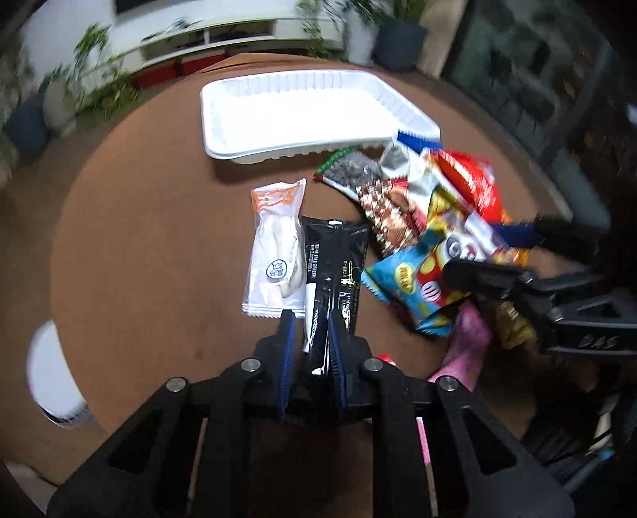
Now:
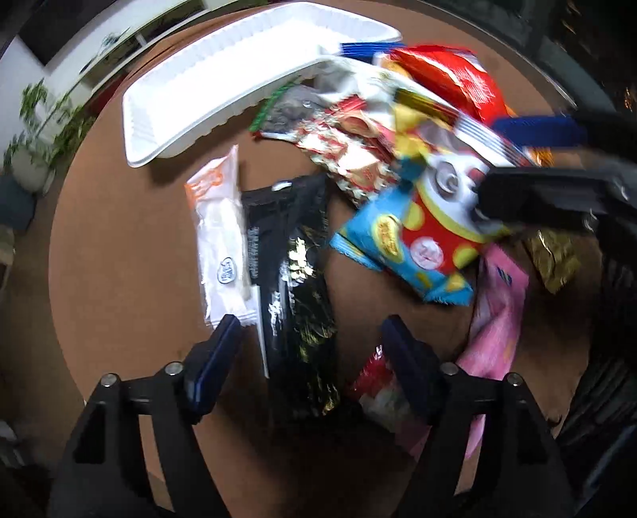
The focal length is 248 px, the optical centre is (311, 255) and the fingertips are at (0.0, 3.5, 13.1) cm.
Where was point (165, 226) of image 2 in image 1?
[222, 217]
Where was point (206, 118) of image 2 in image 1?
[281, 148]
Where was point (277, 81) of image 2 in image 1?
[344, 142]
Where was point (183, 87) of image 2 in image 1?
[254, 107]
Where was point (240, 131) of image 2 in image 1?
[302, 168]
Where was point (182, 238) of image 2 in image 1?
[235, 232]
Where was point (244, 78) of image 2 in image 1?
[315, 127]
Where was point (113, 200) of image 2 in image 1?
[167, 174]
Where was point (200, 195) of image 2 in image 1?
[266, 205]
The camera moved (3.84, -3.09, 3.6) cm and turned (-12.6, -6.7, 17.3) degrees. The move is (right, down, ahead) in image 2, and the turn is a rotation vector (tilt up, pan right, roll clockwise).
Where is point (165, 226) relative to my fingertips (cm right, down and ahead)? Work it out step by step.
Same point in image 1: (222, 217)
Lens distortion: too large to triangulate
Depth by eye ≈ 14.7 cm
Right of the camera ≈ -10.0 cm
Down from the camera ≈ -2.0 cm
From the fingertips = (right, down, depth) - fingertips = (-10.0, -2.0, 14.7) - (0.0, 3.5, 13.1) = (-10.0, -5.5, 1.6) cm
Is that point where the fingertips would close? no
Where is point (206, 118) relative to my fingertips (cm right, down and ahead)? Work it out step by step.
Same point in image 1: (281, 148)
Lens distortion: too large to triangulate
Depth by eye ≈ 13.9 cm
Right of the camera ≈ -7.2 cm
Down from the camera ≈ -9.4 cm
From the fingertips = (right, down, depth) - fingertips = (-7.2, -9.4, 13.9) - (0.0, 3.5, 13.1) = (-7.2, -12.9, 0.8) cm
Is that point where the fingertips would close? no
